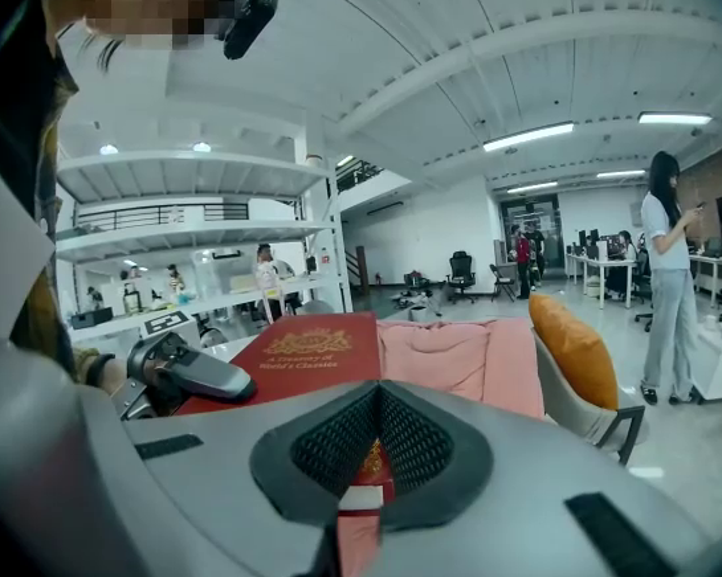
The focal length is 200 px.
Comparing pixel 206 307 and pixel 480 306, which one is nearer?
pixel 206 307

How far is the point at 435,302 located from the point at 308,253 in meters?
2.748

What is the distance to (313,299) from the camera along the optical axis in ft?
6.188

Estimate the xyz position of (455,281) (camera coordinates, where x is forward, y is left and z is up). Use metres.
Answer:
(4.047, -2.028, 0.146)

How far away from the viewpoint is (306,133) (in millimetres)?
1723

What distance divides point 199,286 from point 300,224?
2.437 ft

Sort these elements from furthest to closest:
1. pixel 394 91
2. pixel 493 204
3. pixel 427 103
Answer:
pixel 493 204, pixel 427 103, pixel 394 91

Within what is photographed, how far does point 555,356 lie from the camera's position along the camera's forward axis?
0.415m

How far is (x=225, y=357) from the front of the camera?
1.201 metres

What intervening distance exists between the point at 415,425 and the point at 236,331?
218.5 cm

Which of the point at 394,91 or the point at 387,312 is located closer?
the point at 394,91

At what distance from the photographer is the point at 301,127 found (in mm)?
1748

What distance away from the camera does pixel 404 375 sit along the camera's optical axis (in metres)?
0.659

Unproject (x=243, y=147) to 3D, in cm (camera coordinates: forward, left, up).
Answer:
(261.3, 196.5, 224.7)

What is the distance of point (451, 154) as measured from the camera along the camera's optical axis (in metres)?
3.003

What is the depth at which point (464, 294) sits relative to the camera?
4.139 metres

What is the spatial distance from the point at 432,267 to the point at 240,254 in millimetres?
4370

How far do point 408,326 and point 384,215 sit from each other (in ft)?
16.885

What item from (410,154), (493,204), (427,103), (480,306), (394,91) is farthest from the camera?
(493,204)

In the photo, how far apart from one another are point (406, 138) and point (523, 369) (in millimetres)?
3296

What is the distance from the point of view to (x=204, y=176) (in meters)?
1.082

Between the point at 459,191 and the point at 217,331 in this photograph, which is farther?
the point at 459,191

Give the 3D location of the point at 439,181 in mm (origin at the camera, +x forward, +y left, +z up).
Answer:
(4066, -1783, 2476)
